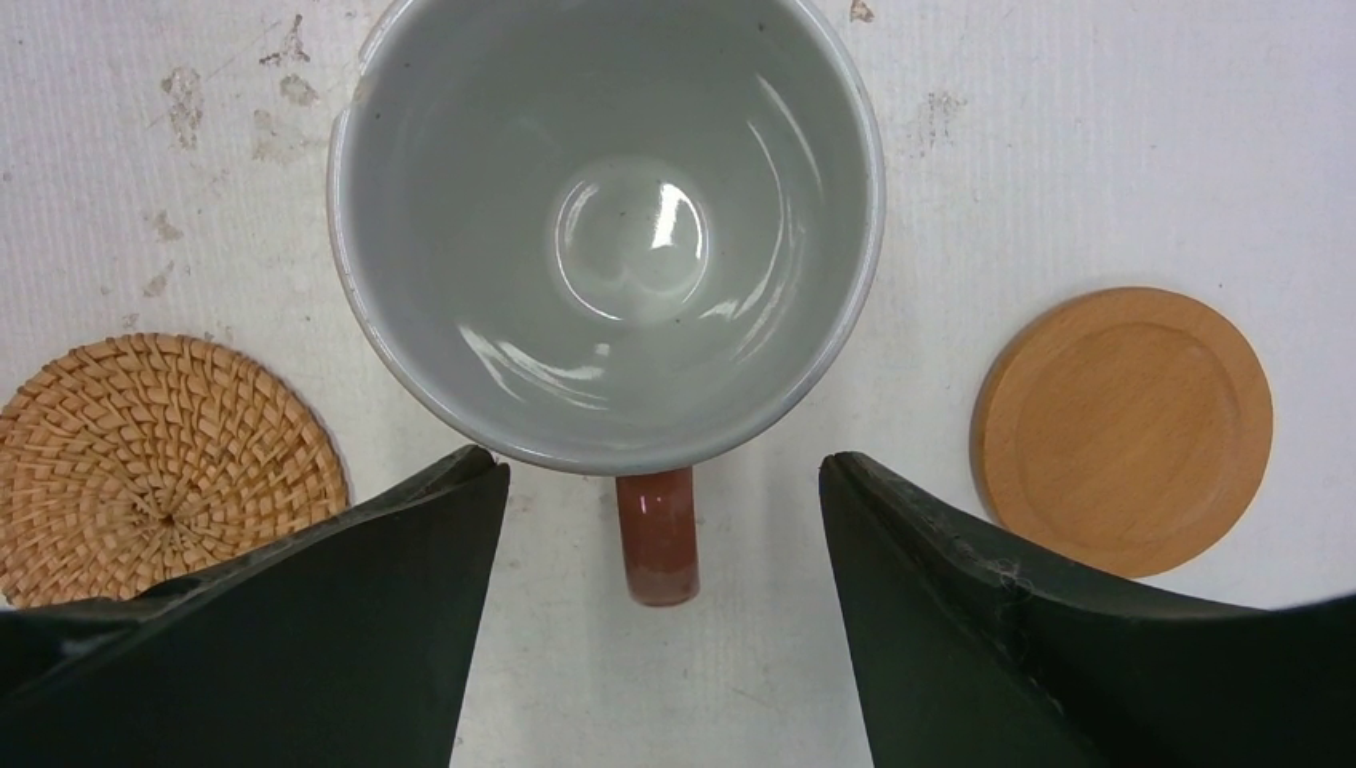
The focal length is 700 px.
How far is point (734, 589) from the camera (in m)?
0.217
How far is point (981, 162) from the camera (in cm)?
20.2
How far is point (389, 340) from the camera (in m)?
0.102
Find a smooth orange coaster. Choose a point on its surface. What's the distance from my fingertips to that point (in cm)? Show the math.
Where the fingertips would meet: pixel (658, 468), depth ≈ 14.9 cm
Smooth orange coaster: pixel (1123, 412), depth ≈ 20.7 cm
Forward = object depth − fingertip depth = 20.7 − 14.9 = 5.8 cm
Right of the fingertips ≈ 13.9 cm
Down from the fingertips ≈ -0.9 cm
Distance = √(forward² + right² + down²) = √(5.8² + 13.9² + (-0.9)²) = 15.1 cm
